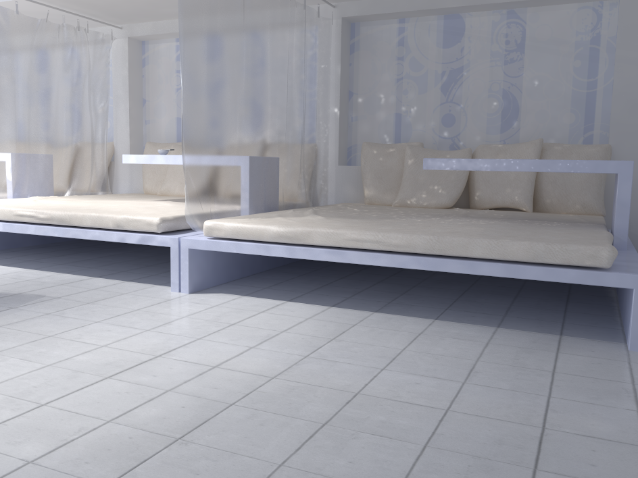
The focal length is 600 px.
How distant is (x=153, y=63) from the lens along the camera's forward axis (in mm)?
5855

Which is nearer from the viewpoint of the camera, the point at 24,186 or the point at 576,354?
the point at 576,354

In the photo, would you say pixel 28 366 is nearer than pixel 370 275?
Yes

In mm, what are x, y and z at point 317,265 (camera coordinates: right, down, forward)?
(-12, 187, 4203)

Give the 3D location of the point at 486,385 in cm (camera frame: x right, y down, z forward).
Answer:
(54, 47, 193)

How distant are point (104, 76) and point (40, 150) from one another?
100 cm

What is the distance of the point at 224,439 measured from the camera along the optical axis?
1.51 meters

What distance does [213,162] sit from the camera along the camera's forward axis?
3420 millimetres

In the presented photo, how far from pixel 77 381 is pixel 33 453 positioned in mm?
486

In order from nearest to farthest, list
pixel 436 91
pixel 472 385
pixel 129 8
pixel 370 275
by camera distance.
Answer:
pixel 472 385, pixel 370 275, pixel 436 91, pixel 129 8

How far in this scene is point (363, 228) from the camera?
287cm

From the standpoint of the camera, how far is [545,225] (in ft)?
10.5

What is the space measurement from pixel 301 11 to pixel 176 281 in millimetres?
2274

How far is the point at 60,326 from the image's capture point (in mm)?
2516

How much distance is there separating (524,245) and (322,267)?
1841 mm

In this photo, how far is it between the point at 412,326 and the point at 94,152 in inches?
160

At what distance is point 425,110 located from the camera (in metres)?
4.81

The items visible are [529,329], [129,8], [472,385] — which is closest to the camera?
[472,385]

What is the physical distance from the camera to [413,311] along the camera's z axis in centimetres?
291

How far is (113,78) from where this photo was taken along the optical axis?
5.82 metres

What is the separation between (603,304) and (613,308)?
106 mm

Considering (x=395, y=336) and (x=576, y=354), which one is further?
(x=395, y=336)

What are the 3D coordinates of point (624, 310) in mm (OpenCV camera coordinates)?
(1401, 327, 2763)
